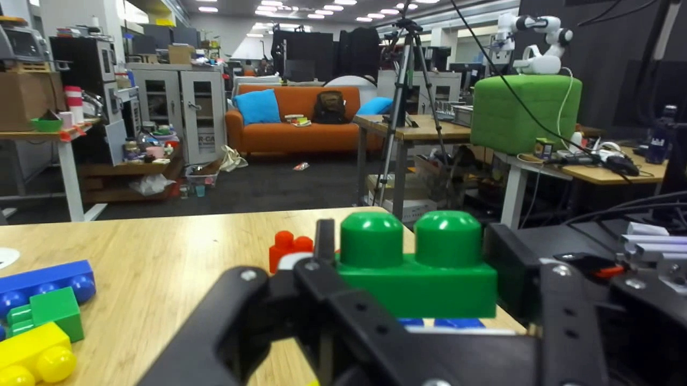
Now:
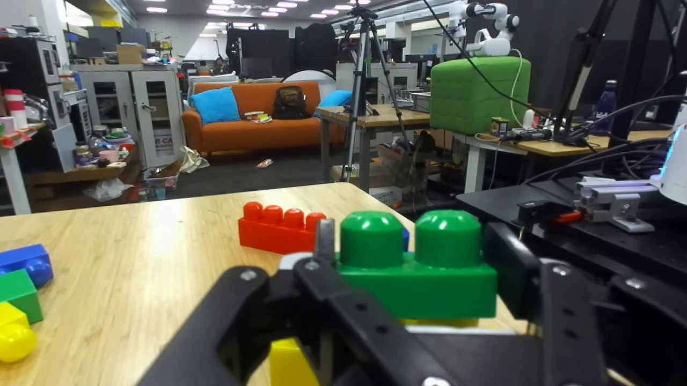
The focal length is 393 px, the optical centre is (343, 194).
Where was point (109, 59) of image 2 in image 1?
[161, 58]
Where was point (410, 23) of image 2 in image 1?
[456, 29]
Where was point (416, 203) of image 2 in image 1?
hidden
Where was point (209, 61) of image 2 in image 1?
[254, 60]
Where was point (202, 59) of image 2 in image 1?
[248, 58]
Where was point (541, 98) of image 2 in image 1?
[592, 121]
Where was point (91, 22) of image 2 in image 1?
[147, 20]
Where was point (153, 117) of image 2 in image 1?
[198, 116]
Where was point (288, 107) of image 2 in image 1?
[328, 112]
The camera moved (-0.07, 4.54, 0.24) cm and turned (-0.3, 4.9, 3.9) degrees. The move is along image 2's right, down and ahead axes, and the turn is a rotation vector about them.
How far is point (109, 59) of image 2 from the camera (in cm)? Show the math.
Match in image 1: (161, 58)
Lens distortion: small
With the camera's turn undone = (161, 58) rotated by (0.3, -4.9, -3.9) degrees = (108, 64)
Shift in y = 64 - 59 = 5 px, too small to triangulate
Estimated depth: about 408.2 cm
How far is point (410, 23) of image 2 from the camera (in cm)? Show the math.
Match in image 1: (456, 29)
Lens distortion: small
With the camera's turn undone = (456, 29) rotated by (0.3, -4.9, -3.9) degrees = (409, 24)
Shift in x = 409 - 410 = -1 px, too small to triangulate
Estimated depth: about 571.4 cm
